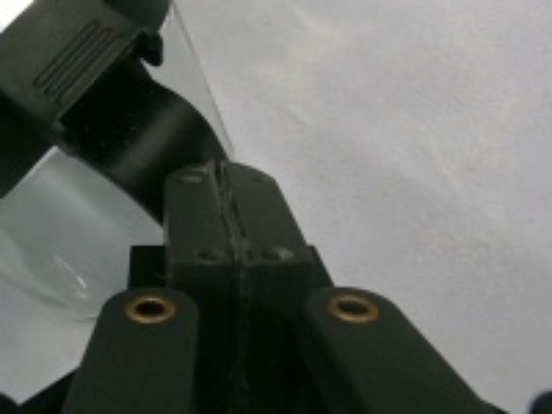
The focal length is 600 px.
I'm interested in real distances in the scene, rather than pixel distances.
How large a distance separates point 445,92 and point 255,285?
12.3 centimetres

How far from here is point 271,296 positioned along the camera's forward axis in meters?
0.078

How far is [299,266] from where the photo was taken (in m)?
0.078

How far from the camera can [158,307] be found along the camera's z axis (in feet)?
0.234

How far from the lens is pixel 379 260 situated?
0.527 ft

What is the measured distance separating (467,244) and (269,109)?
69mm

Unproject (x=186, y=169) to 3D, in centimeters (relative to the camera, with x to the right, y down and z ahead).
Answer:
(-1.5, -0.6, 9.6)

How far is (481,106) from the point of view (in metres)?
0.177

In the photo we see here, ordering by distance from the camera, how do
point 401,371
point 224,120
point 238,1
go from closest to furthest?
point 401,371, point 224,120, point 238,1

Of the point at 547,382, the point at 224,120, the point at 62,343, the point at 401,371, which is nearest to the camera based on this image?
the point at 401,371

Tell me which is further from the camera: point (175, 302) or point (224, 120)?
point (224, 120)

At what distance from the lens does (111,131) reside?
0.283ft

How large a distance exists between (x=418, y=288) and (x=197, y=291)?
91 mm

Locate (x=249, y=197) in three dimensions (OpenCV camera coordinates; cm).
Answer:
(-0.4, -0.2, 9.3)

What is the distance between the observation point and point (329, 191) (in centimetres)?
17.2

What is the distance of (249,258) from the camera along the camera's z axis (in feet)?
0.255

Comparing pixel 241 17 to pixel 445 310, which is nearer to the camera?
pixel 445 310

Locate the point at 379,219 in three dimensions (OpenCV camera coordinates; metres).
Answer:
(0.026, 0.003, 0.166)

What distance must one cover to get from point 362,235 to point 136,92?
0.091 m

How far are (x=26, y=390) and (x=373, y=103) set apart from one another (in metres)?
0.129

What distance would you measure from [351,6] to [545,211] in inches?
3.49

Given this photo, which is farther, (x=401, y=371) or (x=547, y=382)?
(x=547, y=382)

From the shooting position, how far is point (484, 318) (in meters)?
0.150
